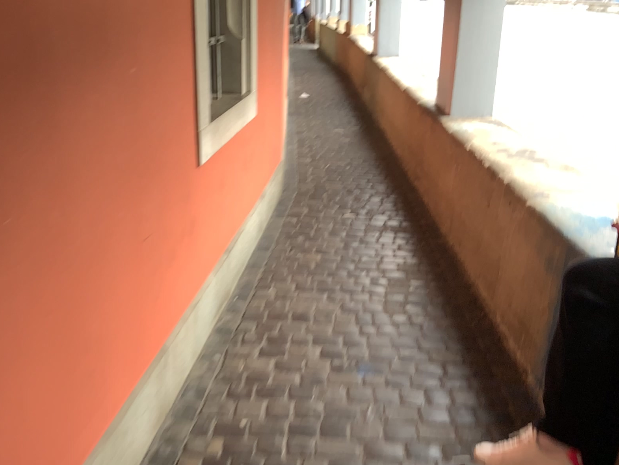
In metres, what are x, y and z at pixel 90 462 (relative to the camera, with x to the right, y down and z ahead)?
(-0.56, 0.59, 1.62)

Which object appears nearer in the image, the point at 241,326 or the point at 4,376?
the point at 4,376

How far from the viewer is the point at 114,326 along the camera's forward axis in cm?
170

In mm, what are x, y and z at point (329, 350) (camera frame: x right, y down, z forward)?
(83, 478, 2585)

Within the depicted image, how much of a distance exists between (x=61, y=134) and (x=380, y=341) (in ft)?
5.63

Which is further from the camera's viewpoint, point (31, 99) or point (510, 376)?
point (510, 376)

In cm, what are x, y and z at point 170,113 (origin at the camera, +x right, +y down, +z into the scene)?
(-45, -38, 202)

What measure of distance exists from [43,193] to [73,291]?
27 cm

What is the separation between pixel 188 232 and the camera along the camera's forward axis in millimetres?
2331

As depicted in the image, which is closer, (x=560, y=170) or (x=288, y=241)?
(x=560, y=170)

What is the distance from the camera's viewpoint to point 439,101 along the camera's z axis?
13.3 ft

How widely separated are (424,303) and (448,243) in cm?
63

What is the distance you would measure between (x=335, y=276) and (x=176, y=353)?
1.19m

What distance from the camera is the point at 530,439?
1.52 meters

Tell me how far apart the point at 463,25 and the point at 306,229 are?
1.55 metres

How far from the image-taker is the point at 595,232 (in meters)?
2.22

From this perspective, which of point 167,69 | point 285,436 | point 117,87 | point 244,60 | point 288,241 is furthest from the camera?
point 288,241

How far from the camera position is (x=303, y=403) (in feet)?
7.35

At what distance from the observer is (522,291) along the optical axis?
7.81 feet

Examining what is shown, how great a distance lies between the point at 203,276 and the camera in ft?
8.47

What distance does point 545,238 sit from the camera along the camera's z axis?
7.28 ft

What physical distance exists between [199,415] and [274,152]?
8.03 feet

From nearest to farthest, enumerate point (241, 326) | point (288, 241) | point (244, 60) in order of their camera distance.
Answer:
point (241, 326)
point (244, 60)
point (288, 241)
